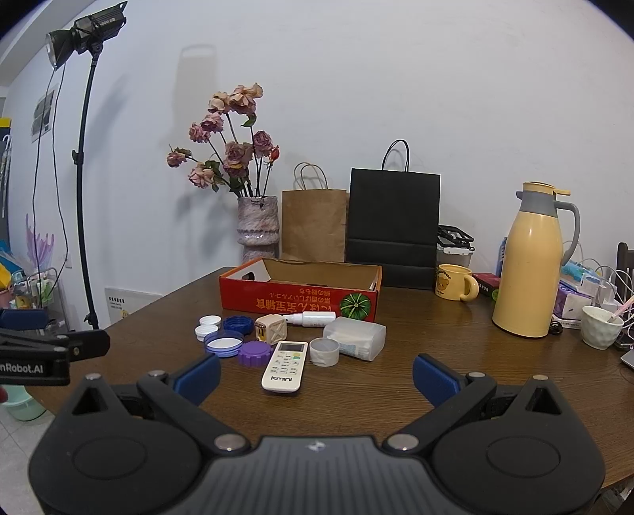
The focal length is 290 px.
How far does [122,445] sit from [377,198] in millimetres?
812

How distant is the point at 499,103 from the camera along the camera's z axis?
2.297 ft

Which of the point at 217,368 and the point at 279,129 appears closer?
the point at 217,368

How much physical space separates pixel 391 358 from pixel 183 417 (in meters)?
0.42

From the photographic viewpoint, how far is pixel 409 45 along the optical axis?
2.308 ft

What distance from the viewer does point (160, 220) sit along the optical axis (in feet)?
3.46

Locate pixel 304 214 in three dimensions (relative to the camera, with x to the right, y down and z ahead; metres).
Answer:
(-0.042, -0.217, 0.884)

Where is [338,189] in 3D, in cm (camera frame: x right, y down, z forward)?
(6.5, -30.6, 89.8)

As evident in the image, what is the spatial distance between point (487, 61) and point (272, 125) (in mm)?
799

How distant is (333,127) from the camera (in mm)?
844

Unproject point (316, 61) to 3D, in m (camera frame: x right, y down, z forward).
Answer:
(-0.006, -0.756, 0.781)

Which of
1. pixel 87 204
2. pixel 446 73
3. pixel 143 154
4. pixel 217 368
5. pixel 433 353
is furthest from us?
pixel 87 204

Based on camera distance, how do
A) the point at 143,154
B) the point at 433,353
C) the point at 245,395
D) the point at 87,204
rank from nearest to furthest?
1. the point at 245,395
2. the point at 433,353
3. the point at 143,154
4. the point at 87,204

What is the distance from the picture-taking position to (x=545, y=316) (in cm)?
47.4

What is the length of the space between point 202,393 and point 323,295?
0.46 metres

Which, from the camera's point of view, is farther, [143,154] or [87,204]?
[87,204]

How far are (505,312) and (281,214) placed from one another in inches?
28.68

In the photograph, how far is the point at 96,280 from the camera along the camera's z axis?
1.23 m

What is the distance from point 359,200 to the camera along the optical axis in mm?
794

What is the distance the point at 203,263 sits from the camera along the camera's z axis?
1069mm

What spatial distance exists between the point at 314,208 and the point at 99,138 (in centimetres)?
118.0

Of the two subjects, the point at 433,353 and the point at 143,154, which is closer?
the point at 433,353

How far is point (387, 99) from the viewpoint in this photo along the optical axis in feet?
2.57
